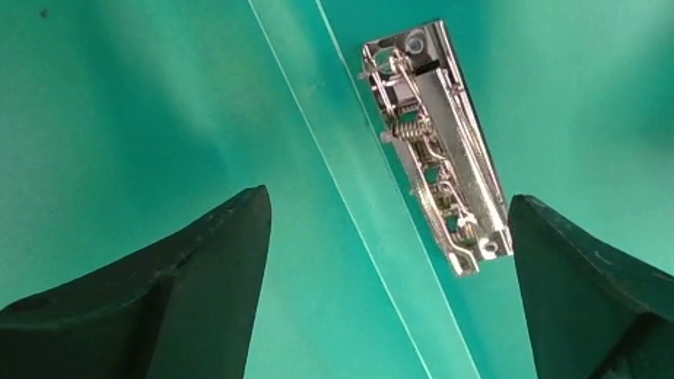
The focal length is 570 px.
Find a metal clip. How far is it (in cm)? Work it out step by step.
Position in the image: (413, 72)
Endpoints: (402, 164), (482, 136)
Apparent size = √((482 - 402)² + (164 - 136)²) = 85 px
Real size ≈ 3.1 cm
Depth = focal length · real size / apparent size = 570 · 3.1 / 85 = 20.8 cm
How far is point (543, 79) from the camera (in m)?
0.20
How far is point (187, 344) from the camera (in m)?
0.09
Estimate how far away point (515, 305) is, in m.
0.25
